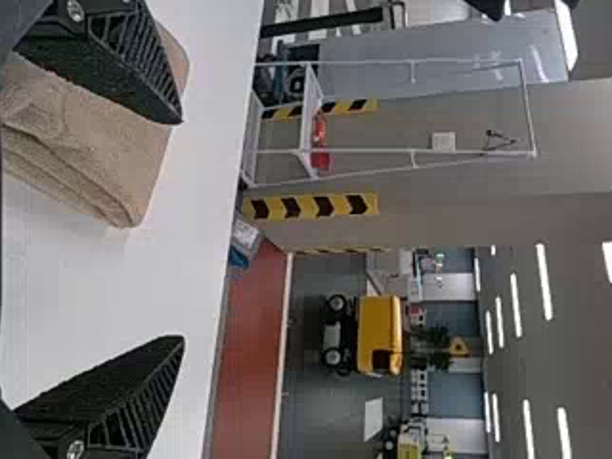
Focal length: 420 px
Not the pixel distance, the real one: how far is the towel at (100, 144) from the point at (73, 289)? [meters] Answer in a sentence.
The 3D distance between the towel at (100, 144) and the point at (73, 289) comes to 0.12 meters.
is the camera less than 0.61 meters away from the towel at (100, 144)
Answer yes or no.
Yes.
Compute the depth of the point at (427, 268) in camera coordinates. [meters] Answer in a sentence.
The distance between the lens and the point at (427, 268) is 13.00 meters.
From the camera's point of view, which is nearer: the point at (222, 218) or the point at (599, 211)? Answer in a sentence.
In the depth comparison of the point at (222, 218) and the point at (599, 211), the closer one is the point at (222, 218).
Which of the point at (555, 165) and the point at (433, 314) is at the greater distance from the camera? Answer in a sentence.
Between the point at (555, 165) and the point at (433, 314), the object deeper in the scene is the point at (433, 314).
Please report the distance between the lens and the point at (494, 46). [meters] Answer in a sentence.
From the lens, the point at (494, 46) is about 2.38 meters away.
Can you tell how far the point at (73, 289) is from the camera? [meters] Answer in a sentence.
The picture puts the point at (73, 289) at a depth of 0.36 meters.
